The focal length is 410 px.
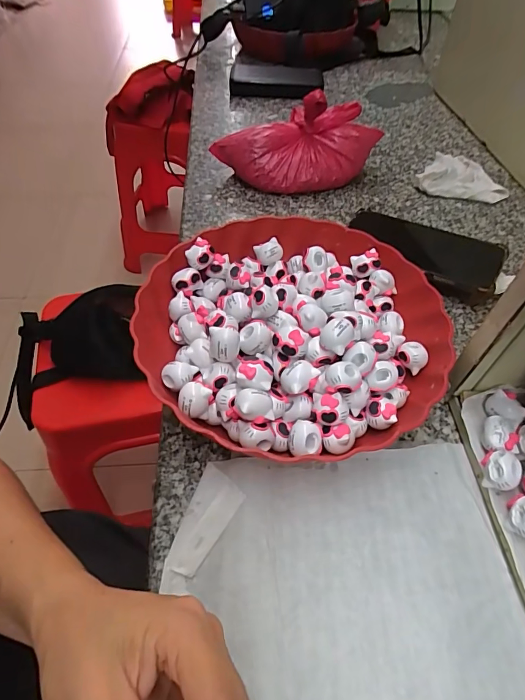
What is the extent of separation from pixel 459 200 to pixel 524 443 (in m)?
0.366

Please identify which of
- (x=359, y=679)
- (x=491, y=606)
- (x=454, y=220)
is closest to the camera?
(x=359, y=679)

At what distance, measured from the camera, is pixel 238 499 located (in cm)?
27.8

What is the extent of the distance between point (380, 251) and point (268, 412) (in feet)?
0.671

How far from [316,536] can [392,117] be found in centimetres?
70.6

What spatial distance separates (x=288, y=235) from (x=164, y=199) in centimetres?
171.6

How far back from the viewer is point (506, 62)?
100.7 cm

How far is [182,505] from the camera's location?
0.278 meters

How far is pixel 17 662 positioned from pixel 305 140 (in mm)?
567

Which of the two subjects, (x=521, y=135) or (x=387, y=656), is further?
(x=521, y=135)

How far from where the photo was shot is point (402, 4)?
1.238 metres

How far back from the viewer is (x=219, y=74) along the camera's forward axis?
80.8 cm

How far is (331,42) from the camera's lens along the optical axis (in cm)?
85.5

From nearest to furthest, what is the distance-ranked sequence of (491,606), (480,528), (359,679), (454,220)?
(359,679)
(491,606)
(480,528)
(454,220)

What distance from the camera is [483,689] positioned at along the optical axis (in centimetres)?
22.2

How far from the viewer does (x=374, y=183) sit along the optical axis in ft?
1.833

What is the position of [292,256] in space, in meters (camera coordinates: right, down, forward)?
(0.030, -0.093, 0.410)

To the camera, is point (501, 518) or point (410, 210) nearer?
point (501, 518)

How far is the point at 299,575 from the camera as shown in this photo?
0.823ft

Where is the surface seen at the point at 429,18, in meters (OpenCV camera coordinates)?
(0.455, -0.906, 1.127)

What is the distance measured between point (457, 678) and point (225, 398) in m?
0.204

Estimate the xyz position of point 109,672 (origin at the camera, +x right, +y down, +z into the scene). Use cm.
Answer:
(-5.7, 12.0, 15.3)

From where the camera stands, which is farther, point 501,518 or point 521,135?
point 521,135
